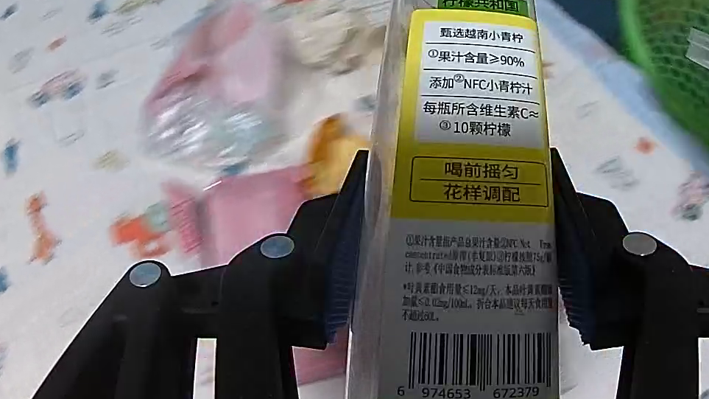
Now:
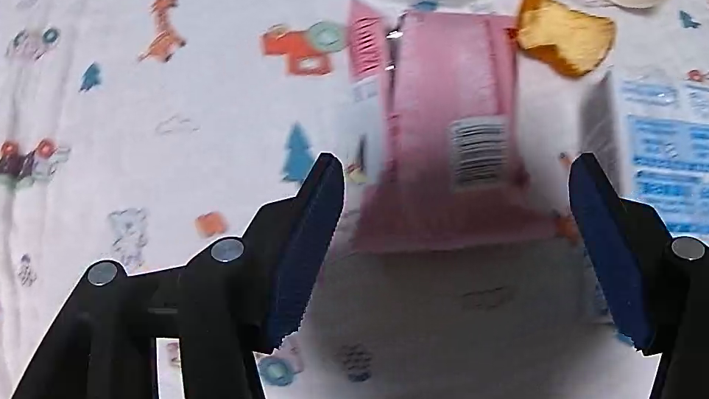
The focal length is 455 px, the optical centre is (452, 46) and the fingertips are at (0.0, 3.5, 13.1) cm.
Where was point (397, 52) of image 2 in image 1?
[210, 229]
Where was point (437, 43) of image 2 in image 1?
[240, 213]
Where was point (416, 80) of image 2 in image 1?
[226, 253]
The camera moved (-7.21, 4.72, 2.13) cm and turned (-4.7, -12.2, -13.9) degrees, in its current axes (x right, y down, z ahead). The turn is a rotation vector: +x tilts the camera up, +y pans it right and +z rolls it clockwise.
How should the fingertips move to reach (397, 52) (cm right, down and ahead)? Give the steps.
Same point in image 1: (210, 229)
Lens distortion: too large to triangulate
Estimated depth ≈ 20.4 cm
Right of the camera = (x − centre x) × depth ÷ focal length = (397 − 452) × 20.4 ÷ 455 = -2.5 cm
Down from the camera = (y − centre y) × depth ÷ focal length = (52 − 46) × 20.4 ÷ 455 = 0.3 cm
Offset = (right, down, depth) − fingertips = (-2.5, 0.3, 20.4) − (0.0, 3.5, 13.1) = (-2.5, -3.2, 7.3) cm
Between the fingers? no
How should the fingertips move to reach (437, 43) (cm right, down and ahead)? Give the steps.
Same point in image 1: (240, 213)
Lens distortion: too large to triangulate
Estimated depth ≈ 20.7 cm
Right of the camera = (x − centre x) × depth ÷ focal length = (437 − 452) × 20.7 ÷ 455 = -0.7 cm
Down from the camera = (y − centre y) × depth ÷ focal length = (43 − 46) × 20.7 ÷ 455 = -0.1 cm
Offset = (right, down, depth) − fingertips = (-0.7, -0.1, 20.7) − (0.0, 3.5, 13.1) = (-0.7, -3.6, 7.6) cm
Between the fingers? no
